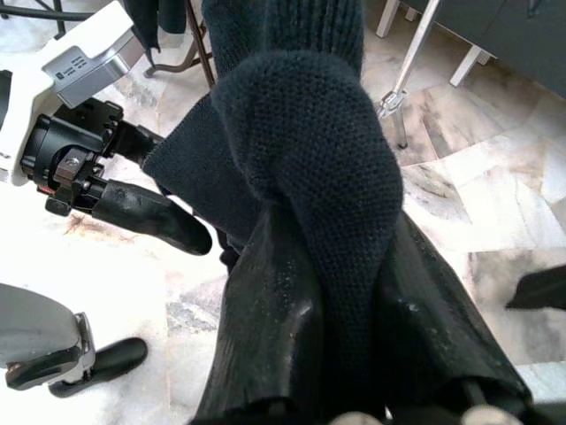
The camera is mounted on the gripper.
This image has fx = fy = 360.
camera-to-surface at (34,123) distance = 7.2 inches
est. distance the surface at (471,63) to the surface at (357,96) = 58.2 inches
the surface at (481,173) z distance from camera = 45.6 inches
